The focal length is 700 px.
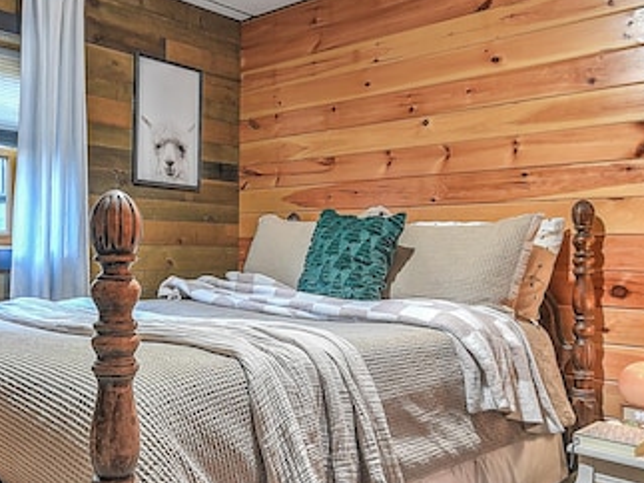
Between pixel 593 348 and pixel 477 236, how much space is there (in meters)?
0.62

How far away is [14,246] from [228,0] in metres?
1.74

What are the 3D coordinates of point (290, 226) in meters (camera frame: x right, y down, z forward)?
(-0.16, -0.07, 3.31)

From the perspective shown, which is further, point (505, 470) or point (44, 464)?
point (505, 470)

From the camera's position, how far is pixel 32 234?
9.50 ft

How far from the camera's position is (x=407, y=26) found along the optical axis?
3375mm

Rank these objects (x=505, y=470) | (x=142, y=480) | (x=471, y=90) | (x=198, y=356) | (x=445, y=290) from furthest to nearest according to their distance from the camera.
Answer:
(x=471, y=90), (x=445, y=290), (x=505, y=470), (x=198, y=356), (x=142, y=480)

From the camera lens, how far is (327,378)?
159 centimetres

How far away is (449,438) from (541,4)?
188 centimetres

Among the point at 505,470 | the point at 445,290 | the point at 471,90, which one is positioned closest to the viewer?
the point at 505,470

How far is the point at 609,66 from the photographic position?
2.80 m

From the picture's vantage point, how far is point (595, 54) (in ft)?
9.31

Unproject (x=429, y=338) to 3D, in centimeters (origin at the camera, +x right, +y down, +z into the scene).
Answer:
(31, 28, 208)

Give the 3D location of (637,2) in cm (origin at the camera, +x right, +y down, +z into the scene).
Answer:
(113, -86, 274)

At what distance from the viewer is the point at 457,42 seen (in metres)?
3.22

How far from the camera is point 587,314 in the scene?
273 cm

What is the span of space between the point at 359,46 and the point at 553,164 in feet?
3.79

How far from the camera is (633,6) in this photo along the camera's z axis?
2750 millimetres

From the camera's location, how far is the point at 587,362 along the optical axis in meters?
2.74

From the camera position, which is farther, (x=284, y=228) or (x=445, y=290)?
(x=284, y=228)

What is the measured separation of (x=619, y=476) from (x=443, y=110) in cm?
170

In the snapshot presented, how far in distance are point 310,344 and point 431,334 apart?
57 cm
